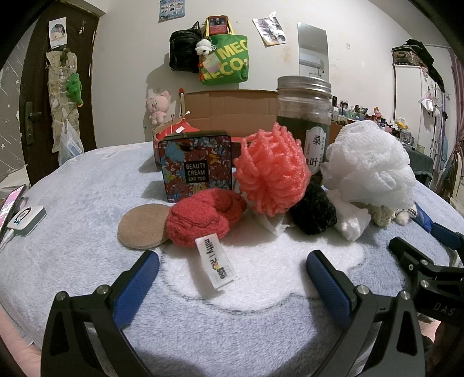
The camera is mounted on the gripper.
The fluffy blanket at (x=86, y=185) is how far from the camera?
21.5 cm
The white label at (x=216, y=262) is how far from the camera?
8.8 cm
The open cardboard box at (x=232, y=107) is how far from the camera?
43.9 cm
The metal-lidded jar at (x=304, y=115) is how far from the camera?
13.6 cm
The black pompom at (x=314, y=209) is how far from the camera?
11.8 cm
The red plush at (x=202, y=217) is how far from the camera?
10.7 cm
